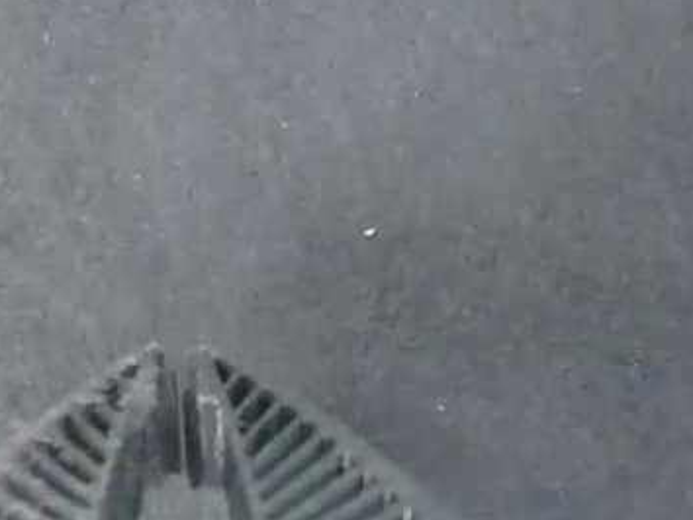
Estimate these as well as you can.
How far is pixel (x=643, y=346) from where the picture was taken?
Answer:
15.2 cm
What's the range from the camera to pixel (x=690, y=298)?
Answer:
15.2 cm
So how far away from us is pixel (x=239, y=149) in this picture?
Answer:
15.1 cm
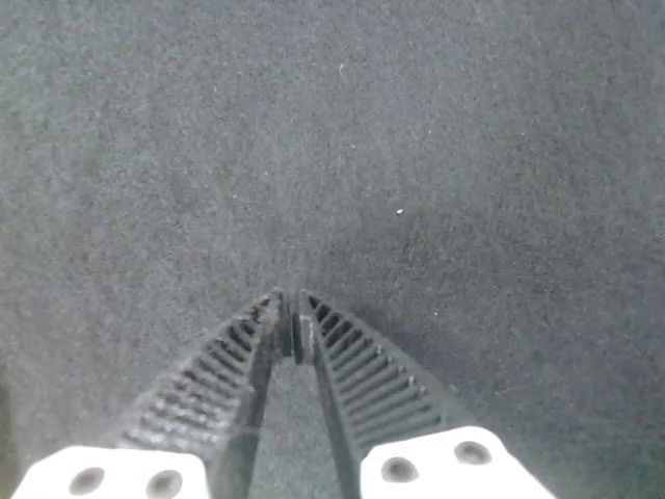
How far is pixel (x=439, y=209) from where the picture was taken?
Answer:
13.7 cm
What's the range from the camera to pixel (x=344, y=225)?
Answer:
13.8 cm
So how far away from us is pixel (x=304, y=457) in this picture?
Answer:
13.9 cm
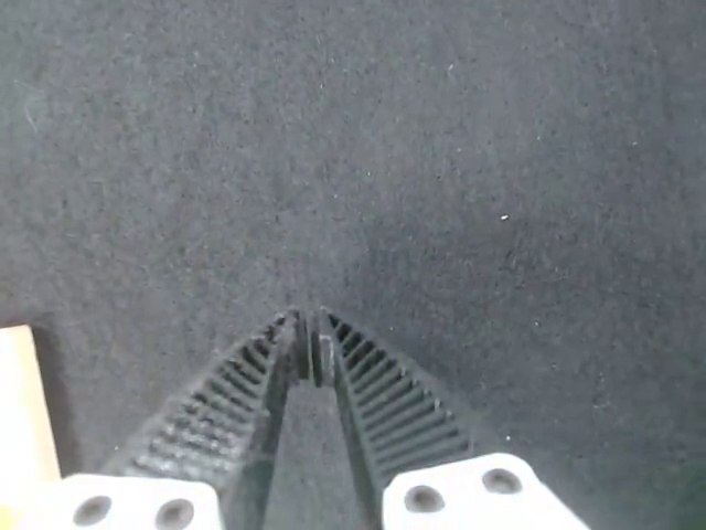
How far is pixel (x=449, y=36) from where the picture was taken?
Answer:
14.5 cm
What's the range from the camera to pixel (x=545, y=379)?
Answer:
14.3 cm
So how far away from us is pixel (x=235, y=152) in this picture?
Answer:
15.0 cm
